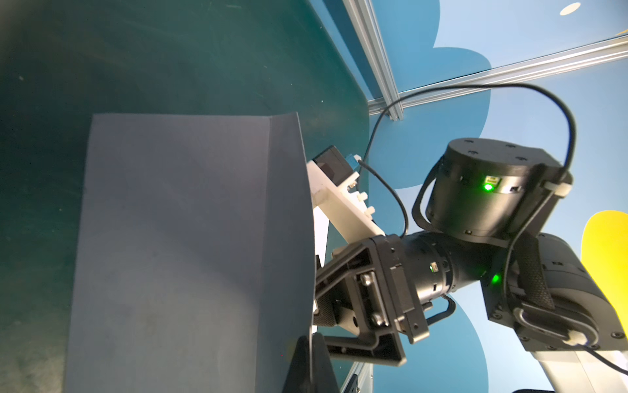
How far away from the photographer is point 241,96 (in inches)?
9.15

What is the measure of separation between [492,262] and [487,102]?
63.1 centimetres

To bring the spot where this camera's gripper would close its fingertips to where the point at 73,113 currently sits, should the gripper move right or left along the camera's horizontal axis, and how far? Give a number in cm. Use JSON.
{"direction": "left", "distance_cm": 13.5}

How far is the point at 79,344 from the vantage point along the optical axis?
122mm

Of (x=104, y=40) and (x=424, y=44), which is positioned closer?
(x=104, y=40)

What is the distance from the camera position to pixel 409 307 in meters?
0.13

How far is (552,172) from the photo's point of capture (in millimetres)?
134

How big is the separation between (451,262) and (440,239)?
0.02 metres

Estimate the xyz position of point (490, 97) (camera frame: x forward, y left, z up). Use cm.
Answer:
(59.2, -48.7, 28.8)

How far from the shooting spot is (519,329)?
6.23 inches

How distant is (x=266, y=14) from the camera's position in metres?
0.27

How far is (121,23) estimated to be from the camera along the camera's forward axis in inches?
5.65

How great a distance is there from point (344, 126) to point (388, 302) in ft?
1.46

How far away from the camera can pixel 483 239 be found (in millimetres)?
152

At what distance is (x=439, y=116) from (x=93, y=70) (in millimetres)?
746

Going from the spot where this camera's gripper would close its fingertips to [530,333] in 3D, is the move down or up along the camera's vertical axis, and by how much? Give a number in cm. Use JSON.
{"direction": "down", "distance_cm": 3.0}

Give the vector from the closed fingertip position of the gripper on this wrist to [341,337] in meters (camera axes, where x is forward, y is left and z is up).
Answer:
(0.035, -0.019, -0.020)

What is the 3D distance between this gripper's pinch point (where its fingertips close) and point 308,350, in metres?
0.01

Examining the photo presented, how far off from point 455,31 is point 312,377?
2.064ft

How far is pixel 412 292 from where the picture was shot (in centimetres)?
13.7

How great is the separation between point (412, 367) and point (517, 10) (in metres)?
0.86

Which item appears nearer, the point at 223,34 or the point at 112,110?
the point at 112,110

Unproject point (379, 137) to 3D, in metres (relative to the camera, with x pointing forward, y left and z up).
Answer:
(0.714, -0.226, 0.225)

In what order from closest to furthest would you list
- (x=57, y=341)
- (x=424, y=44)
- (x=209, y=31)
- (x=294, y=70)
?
(x=57, y=341)
(x=209, y=31)
(x=294, y=70)
(x=424, y=44)

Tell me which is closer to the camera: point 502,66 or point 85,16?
point 85,16

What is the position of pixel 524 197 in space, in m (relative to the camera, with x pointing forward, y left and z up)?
(0.141, -0.139, 0.008)

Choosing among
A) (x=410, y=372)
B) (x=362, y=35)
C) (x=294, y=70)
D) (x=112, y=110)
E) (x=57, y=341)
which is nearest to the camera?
(x=57, y=341)
